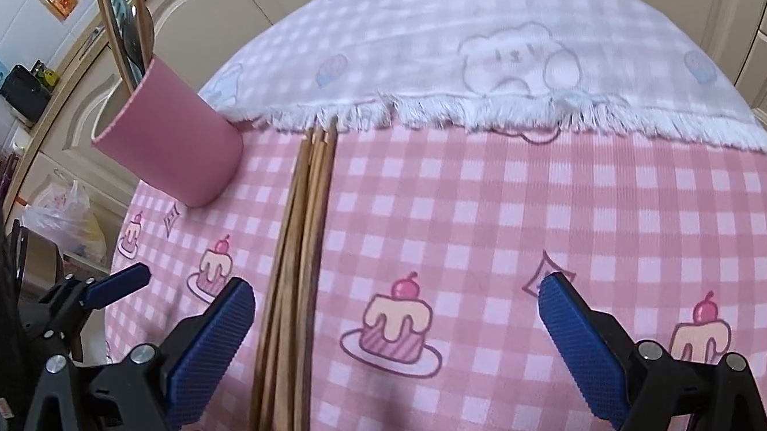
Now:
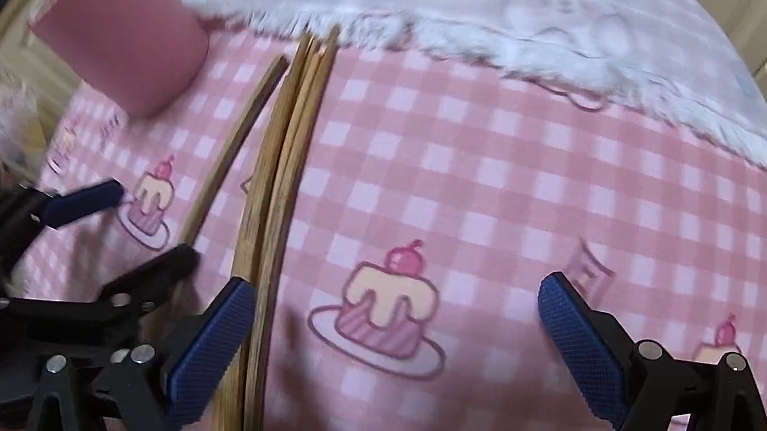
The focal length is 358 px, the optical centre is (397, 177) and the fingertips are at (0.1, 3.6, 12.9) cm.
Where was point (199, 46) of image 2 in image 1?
[235, 145]
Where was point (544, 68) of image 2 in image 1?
[497, 119]
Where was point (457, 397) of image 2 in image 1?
[455, 389]
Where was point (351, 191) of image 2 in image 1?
[362, 243]
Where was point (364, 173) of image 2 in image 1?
[370, 228]
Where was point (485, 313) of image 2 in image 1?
[469, 321]
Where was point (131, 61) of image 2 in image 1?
[183, 166]
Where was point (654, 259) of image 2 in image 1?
[615, 256]
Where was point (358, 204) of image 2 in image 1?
[368, 252]
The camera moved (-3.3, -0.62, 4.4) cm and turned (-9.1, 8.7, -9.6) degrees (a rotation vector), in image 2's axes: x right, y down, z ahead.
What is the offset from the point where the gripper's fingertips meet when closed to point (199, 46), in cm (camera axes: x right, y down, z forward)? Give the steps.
Match in image 1: (235, 145)
Lens distortion: too large to triangulate
Depth by eye: about 19.4 cm
Right of the camera: about -12.8 cm
Down from the camera: about -8.5 cm
Offset = (right, down, depth) - fingertips = (-12.8, -8.5, 19.4) - (0.1, 3.6, 12.9) = (-12.9, -12.1, 6.5) cm
Is that point where the fingertips would close? no
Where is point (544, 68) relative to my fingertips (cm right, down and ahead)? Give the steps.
Match in image 1: (497, 119)
Lens distortion: too large to triangulate
Depth by eye: about 15.1 cm
Right of the camera: about 6.8 cm
Down from the camera: about -5.1 cm
Offset = (right, down, depth) - fingertips = (6.8, -5.1, 15.1) - (0.1, 3.6, 12.9) = (6.7, -8.7, 2.2) cm
Is that point where the fingertips would close? no
